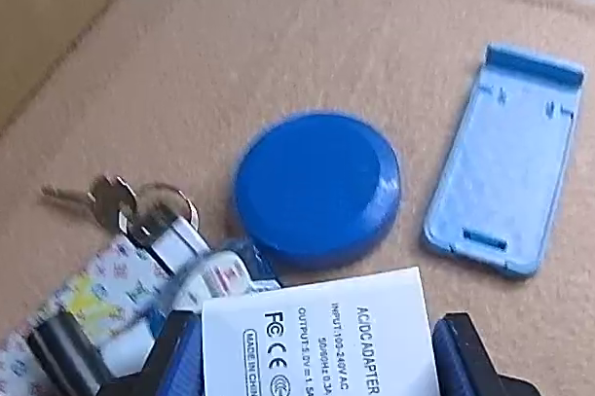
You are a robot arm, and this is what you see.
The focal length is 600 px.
Prompt: How wide does the round blue lid measure, in cm? No need to be exact.
Response: My estimate is 5 centimeters.

Prompt: Depth to the round blue lid, please. In cm, please. No need to be exact.
Response: The depth is 17 centimeters.

